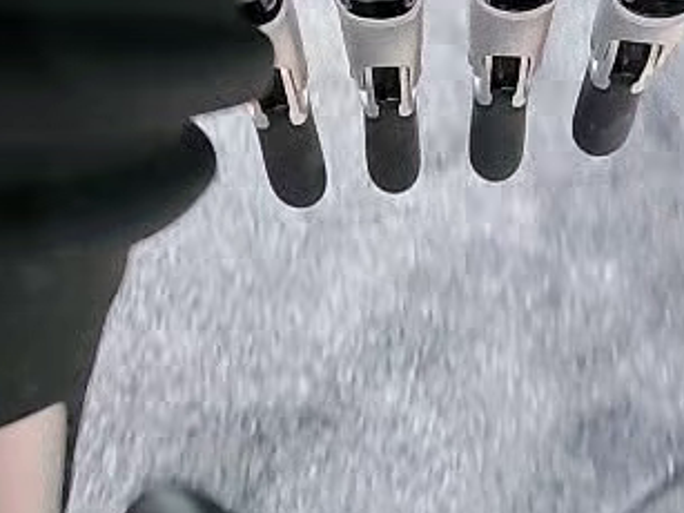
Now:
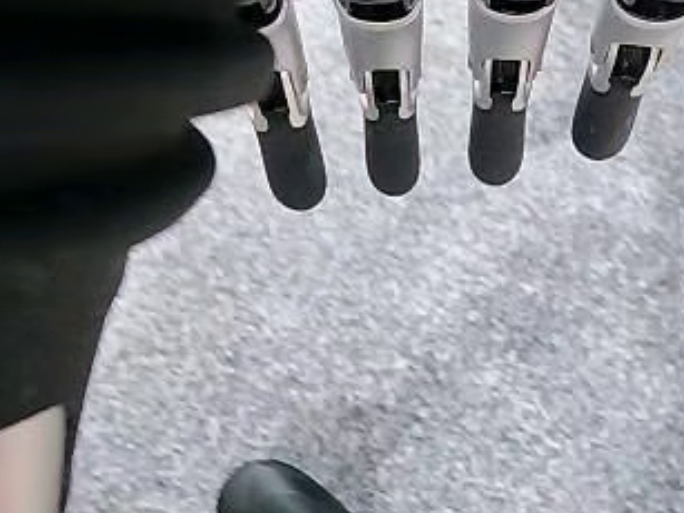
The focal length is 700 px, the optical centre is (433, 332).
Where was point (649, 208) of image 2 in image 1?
[534, 232]
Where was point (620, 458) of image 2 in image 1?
[510, 466]
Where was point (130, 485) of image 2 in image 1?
out of view
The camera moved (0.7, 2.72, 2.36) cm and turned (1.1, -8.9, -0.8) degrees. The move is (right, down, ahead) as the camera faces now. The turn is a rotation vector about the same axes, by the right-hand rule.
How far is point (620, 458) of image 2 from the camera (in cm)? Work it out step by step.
In image 1: (510, 466)
Lens distortion: small
Without the rotation = (510, 466) rotated by (-1.1, 8.9, 0.8) degrees = (621, 486)
Disparity in y = 486 − 458 = 28 px
Pixels from centre = 486 − 332 = 154 px
Depth = (focal length × move down − pixels from centre × move ahead) ÷ disparity = (700 × 2.72 − 154 × 2.36) ÷ 28 = (1904 − 363.44) ÷ 28 = 1540.56 ÷ 28 = 55.0 cm
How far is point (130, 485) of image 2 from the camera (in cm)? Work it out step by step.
In image 1: out of view, so can't triangulate
Depth ≈ 48.2 cm
